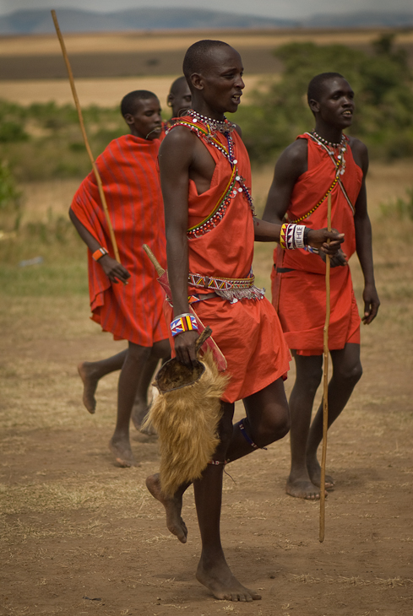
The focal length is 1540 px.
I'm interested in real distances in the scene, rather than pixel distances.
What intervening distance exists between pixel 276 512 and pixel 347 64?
72.2 meters

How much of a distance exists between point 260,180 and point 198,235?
1849 inches

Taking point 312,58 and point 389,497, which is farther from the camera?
point 312,58

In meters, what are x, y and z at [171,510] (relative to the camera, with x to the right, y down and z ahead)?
(-0.14, 0.83, 6.29)

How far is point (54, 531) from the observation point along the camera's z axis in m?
7.63

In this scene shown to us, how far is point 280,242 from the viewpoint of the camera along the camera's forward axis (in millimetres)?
6617

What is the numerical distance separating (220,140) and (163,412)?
43.7 inches

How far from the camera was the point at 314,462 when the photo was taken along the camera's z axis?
8852 mm

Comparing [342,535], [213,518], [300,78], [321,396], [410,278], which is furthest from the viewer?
[300,78]

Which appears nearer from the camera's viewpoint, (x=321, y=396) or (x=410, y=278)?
(x=321, y=396)

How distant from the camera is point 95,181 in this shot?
1009 centimetres

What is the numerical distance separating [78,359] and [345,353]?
7.04m

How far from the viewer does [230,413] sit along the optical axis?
6.16 meters

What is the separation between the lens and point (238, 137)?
6.40 meters

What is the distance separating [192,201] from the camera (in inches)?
235

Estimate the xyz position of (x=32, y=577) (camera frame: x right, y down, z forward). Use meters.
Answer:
(-0.74, 1.15, 6.60)

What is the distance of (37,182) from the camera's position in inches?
2485

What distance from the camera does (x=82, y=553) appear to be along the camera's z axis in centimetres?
709

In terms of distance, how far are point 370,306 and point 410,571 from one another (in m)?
2.62

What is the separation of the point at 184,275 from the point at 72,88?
2.77 m

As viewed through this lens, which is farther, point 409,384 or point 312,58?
point 312,58

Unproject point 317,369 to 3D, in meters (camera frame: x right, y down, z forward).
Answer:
(0.61, 0.34, 8.49)

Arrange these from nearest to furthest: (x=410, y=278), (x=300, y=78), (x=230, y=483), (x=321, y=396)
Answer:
(x=230, y=483)
(x=321, y=396)
(x=410, y=278)
(x=300, y=78)
